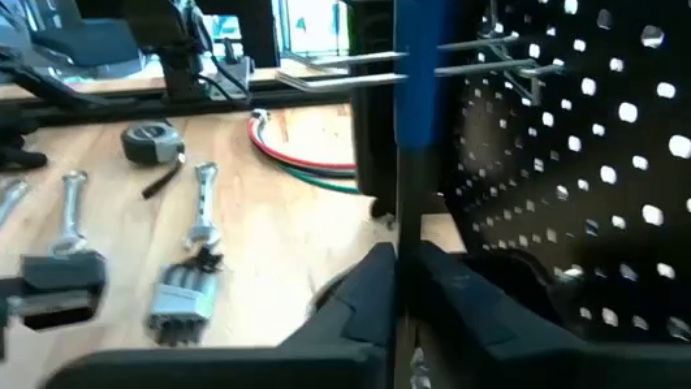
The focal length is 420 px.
[request] What's the depth of the spot at pixel x=452, y=40 in this frame (centimetres)?
[reply] Approx. 25.1 cm
[request] Judge whether the spot at pixel x=184, y=249 lies more than 90 cm away from the camera. True or false?
[reply] False
[request] How far is the spot at pixel x=233, y=285 from where the picture was taken (centimetres)?
[reply] Approx. 33.3 cm
[request] Does the spot at pixel x=639, y=174 lie farther from the camera than the spot at pixel x=229, y=160? True or false?
[reply] False
[request] Say how much deeper the spot at pixel x=47, y=277 sits than the spot at pixel x=620, y=285. Report lengths in centimetres.
[reply] Approx. 5.4 cm
[request] Work out how far the spot at pixel x=452, y=40 is from the spot at pixel x=233, y=285. Report lengths in centimetres.
[reply] Approx. 23.8 cm
